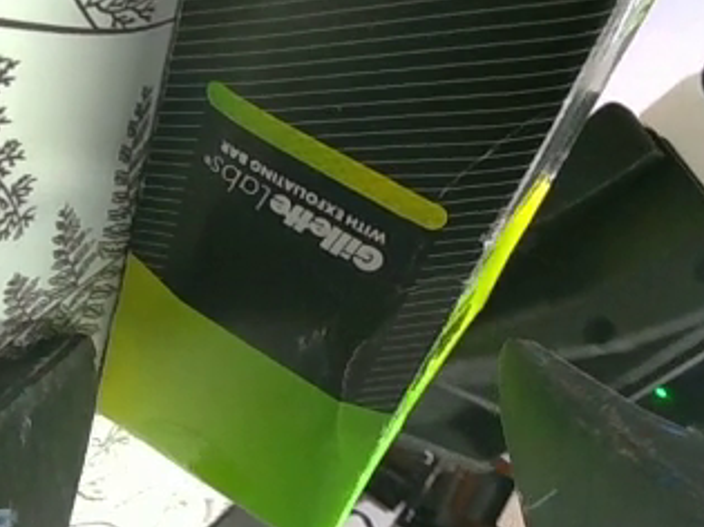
What distance is pixel (x=597, y=43) from the camera at?
Answer: 101 millimeters
Estimate the camera's range to pixel (x=50, y=458).
Answer: 127 millimeters
the depth at pixel (x=208, y=503)?
Answer: 348 millimeters
distance camera pixel (x=242, y=255)
Answer: 137 millimeters
Which sits closer to the camera, pixel (x=528, y=275) or pixel (x=10, y=302), in this frame?
Answer: pixel (x=10, y=302)
I'd like the distance from the camera to pixel (x=175, y=358).
Answer: 155 millimeters
Let me check the distance from pixel (x=50, y=458) to pixel (x=242, y=255).
Answer: 42 millimeters
